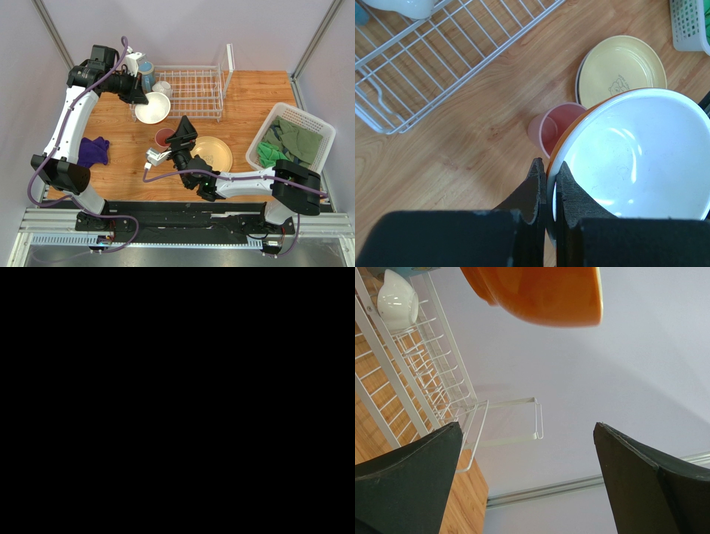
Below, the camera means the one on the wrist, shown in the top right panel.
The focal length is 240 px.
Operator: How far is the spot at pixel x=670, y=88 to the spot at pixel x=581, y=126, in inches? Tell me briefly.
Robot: Close to 20.1 in.
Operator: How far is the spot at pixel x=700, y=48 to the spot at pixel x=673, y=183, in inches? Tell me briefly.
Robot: Close to 16.1 in.
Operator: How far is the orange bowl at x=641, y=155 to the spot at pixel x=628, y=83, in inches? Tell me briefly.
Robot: Close to 13.7 in.
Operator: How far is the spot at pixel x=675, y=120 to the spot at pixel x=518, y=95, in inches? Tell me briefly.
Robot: Close to 12.6 in.
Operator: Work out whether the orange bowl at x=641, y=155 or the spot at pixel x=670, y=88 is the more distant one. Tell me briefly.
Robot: The spot at pixel x=670, y=88 is the more distant one.
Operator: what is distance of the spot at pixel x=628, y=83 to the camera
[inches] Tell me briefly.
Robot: The camera is 18.8 in from the spot at pixel x=628, y=83.
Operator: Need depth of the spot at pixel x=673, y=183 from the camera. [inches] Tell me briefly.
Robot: 6.4 in.
